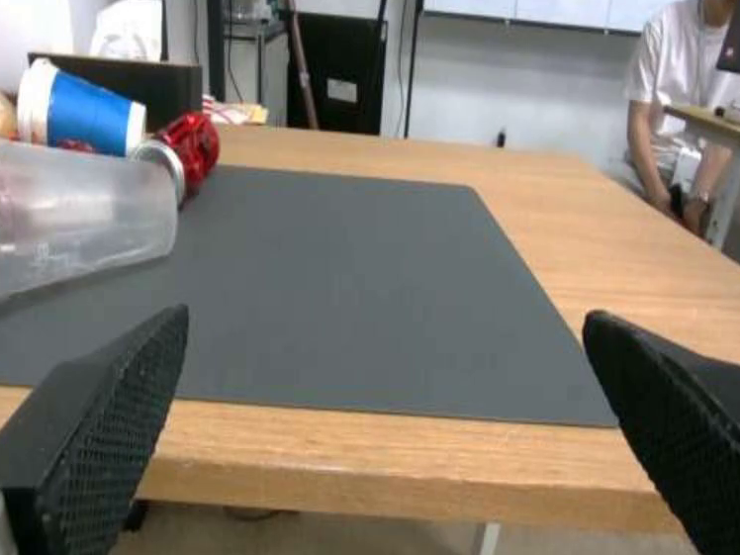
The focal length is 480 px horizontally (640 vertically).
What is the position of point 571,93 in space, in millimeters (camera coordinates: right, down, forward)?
(1148, -787, 2831)

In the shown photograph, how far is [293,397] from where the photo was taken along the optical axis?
246 mm

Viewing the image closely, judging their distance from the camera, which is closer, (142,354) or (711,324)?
(142,354)

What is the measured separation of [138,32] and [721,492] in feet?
2.589

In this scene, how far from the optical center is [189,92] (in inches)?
27.30

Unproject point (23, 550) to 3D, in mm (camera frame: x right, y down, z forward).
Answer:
(-46, 27, 60)

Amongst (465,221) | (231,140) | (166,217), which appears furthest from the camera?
(231,140)

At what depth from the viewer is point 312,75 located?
2.631 m

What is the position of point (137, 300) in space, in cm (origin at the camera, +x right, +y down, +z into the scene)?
(-15.4, 1.1, 30.8)

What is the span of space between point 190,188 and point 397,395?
0.308 m

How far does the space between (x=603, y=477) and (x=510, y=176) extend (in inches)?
18.45

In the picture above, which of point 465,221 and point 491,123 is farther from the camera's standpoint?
point 491,123

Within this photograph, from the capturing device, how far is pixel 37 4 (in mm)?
693

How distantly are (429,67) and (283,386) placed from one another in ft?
8.814

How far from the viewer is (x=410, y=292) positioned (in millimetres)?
350

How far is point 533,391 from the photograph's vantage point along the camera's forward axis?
10.56 inches

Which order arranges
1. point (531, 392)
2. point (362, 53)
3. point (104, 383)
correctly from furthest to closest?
point (362, 53)
point (531, 392)
point (104, 383)

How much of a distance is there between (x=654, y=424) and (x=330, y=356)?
196 mm

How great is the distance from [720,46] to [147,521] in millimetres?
2041

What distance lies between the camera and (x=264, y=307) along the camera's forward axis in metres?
0.316

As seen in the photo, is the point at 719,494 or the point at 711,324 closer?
the point at 719,494

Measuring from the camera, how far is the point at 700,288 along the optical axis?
40.2 cm

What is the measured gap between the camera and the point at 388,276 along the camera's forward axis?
0.369m
